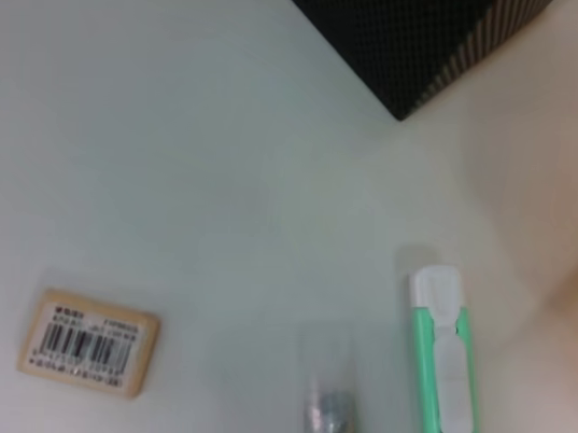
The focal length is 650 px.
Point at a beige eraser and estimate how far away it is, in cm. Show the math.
Pixel: (85, 343)
Opposite edges: (30, 328), (150, 360)
Size in the image = √((150 − 30)² + (360 − 328)²) = 124 px
True size ≈ 3.3 cm
Distance = focal length × true size ÷ size in the image = 650 × 3.3 ÷ 124 = 17.3 cm
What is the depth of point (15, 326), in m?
0.182
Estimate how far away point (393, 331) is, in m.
0.194
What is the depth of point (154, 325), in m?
0.179
